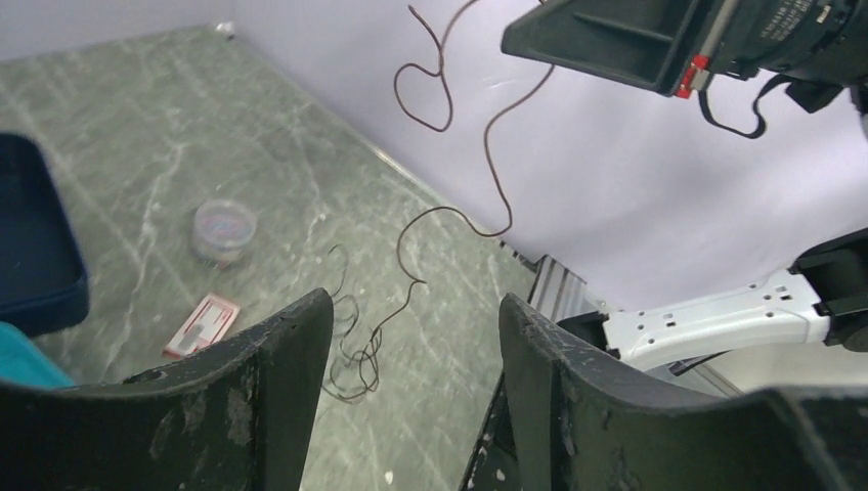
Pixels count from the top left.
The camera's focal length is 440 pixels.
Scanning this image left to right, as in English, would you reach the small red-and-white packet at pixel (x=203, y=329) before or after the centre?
before

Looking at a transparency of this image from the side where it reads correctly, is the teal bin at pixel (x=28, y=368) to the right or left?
left

